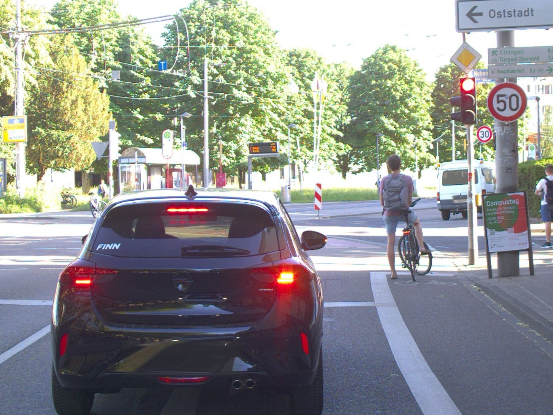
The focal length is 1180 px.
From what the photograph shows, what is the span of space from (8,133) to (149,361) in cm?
5841

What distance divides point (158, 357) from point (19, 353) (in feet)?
12.3

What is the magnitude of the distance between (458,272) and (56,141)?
149ft

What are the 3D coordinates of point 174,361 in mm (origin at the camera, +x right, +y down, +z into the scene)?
(-592, 887, 6880)

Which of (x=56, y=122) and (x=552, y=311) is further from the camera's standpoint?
(x=56, y=122)

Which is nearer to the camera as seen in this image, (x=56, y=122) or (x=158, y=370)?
(x=158, y=370)

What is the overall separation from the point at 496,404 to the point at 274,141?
69.2m

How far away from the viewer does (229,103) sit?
7712cm

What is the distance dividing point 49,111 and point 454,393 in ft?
194

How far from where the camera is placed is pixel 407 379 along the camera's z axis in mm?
9060

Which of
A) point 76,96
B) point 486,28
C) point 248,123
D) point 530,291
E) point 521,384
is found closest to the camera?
point 521,384

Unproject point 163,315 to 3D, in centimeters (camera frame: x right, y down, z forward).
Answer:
(-66, 63, 695)

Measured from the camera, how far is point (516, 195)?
3876cm

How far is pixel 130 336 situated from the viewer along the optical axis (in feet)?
22.7

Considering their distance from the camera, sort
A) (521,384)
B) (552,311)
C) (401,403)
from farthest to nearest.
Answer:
(552,311) > (521,384) > (401,403)

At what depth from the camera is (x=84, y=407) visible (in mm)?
7223

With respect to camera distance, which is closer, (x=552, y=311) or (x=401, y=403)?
(x=401, y=403)

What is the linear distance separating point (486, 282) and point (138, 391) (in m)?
11.0

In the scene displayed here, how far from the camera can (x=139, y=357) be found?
6.90m

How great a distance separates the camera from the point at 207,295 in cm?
692

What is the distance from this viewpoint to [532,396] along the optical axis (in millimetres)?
8438

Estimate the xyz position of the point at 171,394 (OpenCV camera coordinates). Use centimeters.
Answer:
(-70, 124, 791)

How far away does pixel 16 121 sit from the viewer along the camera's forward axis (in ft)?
183
